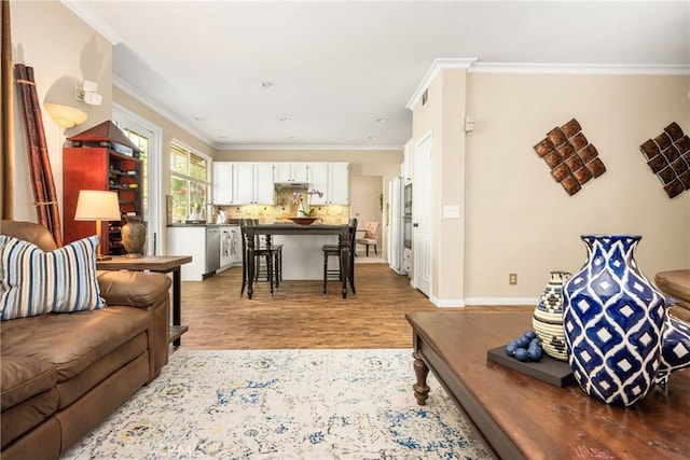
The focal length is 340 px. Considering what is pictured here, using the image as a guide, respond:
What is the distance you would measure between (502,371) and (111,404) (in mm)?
1661

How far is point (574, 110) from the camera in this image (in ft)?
12.9

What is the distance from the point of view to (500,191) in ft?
12.9

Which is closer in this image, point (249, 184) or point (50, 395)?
point (50, 395)

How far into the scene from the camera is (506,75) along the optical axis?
3918mm

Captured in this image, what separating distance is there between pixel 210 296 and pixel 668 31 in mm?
5574

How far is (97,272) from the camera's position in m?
2.03

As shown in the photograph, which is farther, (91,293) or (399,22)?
(399,22)

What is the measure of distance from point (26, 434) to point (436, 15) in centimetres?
355

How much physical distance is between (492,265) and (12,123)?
4.36m

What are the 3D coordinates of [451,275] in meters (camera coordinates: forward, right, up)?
(3.83, 1.19, -0.51)

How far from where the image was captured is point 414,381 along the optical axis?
202 cm

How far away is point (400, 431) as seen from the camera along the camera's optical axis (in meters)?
1.53

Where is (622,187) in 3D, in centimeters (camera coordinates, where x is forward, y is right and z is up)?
(395, 321, 49)

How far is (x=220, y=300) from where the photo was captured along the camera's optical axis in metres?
4.17

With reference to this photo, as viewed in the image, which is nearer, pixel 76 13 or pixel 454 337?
pixel 454 337

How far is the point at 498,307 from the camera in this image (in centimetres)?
382

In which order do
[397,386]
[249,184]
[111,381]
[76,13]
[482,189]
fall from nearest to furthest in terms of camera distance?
[111,381] < [397,386] < [76,13] < [482,189] < [249,184]

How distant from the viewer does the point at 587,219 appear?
3953mm

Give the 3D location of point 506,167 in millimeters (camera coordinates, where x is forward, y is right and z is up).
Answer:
(3936, 1856, 720)

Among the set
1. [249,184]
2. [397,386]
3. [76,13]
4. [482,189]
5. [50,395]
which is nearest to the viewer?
[50,395]

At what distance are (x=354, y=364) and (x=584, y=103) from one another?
3.96m

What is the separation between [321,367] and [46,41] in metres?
3.10
